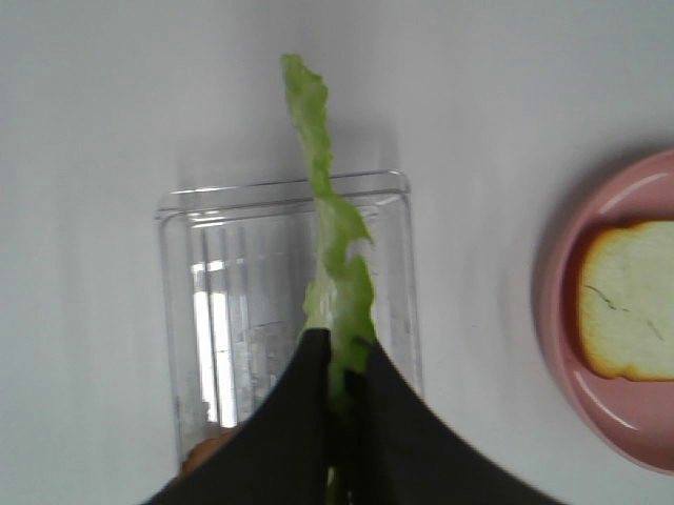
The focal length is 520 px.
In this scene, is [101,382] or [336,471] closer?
[336,471]

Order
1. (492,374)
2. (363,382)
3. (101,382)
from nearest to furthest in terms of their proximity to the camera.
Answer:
1. (363,382)
2. (101,382)
3. (492,374)

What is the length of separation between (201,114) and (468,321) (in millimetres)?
213

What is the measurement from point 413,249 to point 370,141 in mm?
74

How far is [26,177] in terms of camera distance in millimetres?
304

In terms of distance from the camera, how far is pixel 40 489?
1.002 feet

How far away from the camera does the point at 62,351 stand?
0.31m

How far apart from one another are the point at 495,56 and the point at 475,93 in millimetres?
27

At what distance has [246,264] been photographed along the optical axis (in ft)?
1.05

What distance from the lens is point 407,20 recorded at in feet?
1.08

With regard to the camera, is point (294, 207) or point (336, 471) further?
point (294, 207)

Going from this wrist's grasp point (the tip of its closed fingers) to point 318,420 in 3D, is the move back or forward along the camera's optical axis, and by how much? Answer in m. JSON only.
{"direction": "back", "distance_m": 0.040}

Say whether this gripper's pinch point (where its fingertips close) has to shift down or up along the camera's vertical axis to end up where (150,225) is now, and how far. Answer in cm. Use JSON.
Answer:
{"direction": "up", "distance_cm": 3.4}

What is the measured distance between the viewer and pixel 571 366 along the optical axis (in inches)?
13.09

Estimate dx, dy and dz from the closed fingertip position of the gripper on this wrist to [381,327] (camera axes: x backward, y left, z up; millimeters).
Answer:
(-208, -30, -30)

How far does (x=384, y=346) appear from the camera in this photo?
0.33 m

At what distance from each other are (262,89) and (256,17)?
0.144 feet

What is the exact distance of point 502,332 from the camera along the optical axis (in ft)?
1.12

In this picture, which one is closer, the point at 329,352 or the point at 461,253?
the point at 329,352

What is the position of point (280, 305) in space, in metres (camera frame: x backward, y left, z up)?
(-0.323, 0.034, -0.047)

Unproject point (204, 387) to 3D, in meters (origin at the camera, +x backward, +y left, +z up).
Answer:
(-0.317, 0.079, -0.096)

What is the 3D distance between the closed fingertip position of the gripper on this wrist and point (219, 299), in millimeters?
211

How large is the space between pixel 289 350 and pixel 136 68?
0.635ft

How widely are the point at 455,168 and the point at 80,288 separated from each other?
0.24 meters

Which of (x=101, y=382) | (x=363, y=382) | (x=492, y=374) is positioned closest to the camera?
(x=363, y=382)

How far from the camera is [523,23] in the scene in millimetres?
340

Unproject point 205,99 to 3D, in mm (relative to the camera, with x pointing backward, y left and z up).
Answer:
(-316, 78, 79)
